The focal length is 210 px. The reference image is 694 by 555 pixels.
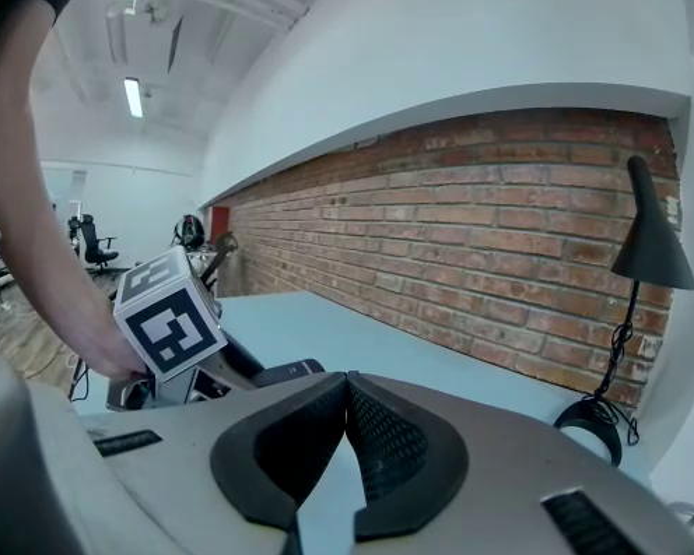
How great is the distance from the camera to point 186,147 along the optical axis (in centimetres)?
317.0

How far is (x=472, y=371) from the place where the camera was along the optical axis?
0.455m

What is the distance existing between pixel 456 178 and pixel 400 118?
24.9 centimetres

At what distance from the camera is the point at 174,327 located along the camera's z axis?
0.423 ft

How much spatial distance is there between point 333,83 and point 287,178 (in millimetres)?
649

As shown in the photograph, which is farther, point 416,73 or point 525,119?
point 416,73

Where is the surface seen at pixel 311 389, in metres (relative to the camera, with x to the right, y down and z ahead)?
(-0.015, 0.049, 0.086)

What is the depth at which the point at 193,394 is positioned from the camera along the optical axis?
0.510 feet

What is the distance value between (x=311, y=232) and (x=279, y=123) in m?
0.712

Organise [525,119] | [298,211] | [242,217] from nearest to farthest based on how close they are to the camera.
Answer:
[525,119] → [298,211] → [242,217]

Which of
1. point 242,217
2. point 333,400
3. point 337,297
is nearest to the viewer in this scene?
point 333,400

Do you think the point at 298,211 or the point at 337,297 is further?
the point at 298,211

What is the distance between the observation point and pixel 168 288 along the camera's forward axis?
0.123 meters

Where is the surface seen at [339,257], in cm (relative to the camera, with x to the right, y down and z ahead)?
(-3.3, -8.3, 89.2)

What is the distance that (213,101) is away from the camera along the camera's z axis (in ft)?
8.077

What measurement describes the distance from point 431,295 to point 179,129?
5197mm

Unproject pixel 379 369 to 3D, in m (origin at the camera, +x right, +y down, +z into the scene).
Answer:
(0.074, 0.210, 0.459)

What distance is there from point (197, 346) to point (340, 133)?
79.8cm

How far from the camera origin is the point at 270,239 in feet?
4.548

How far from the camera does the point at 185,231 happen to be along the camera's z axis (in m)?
1.970

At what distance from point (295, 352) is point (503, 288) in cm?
54.2

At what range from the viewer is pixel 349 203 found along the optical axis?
0.843 m

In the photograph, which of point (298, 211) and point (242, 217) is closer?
point (298, 211)
